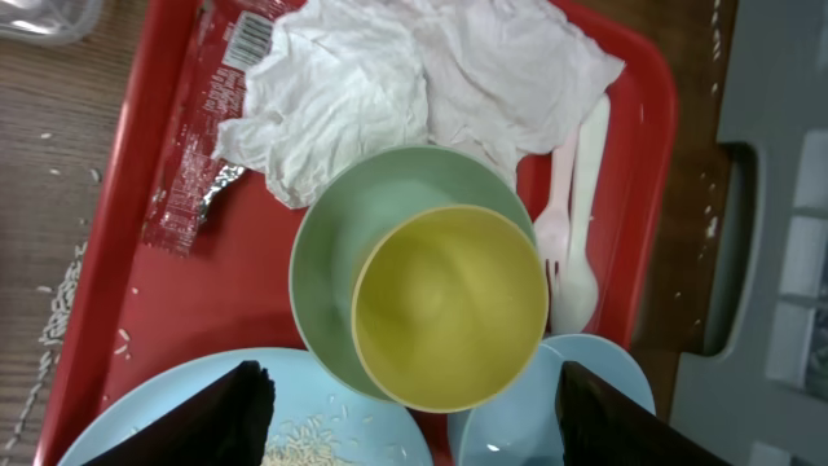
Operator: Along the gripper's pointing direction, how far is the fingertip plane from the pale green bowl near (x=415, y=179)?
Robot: 14.0 cm.
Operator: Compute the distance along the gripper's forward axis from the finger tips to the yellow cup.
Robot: 11.7 cm or so.
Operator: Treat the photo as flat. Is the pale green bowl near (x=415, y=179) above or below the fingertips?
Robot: The pale green bowl near (x=415, y=179) appears above the fingertips in the photo.
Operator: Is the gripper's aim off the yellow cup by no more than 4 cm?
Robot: No.
